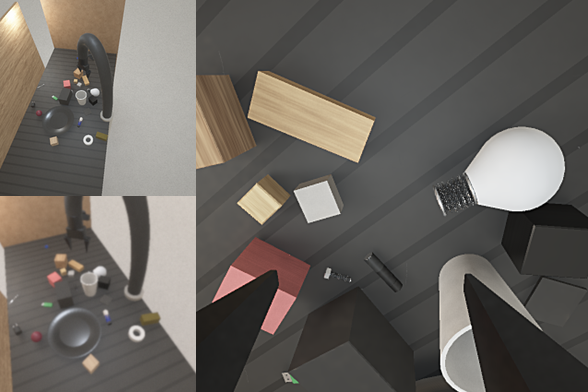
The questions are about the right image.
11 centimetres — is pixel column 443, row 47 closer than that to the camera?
no

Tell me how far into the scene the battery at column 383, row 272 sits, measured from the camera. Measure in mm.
around 285 millimetres

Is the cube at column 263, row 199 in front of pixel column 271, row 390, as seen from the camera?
yes

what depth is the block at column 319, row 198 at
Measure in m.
around 0.252 metres

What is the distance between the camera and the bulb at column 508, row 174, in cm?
around 20.6 centimetres

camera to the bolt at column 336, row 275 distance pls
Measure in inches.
around 11.4 inches

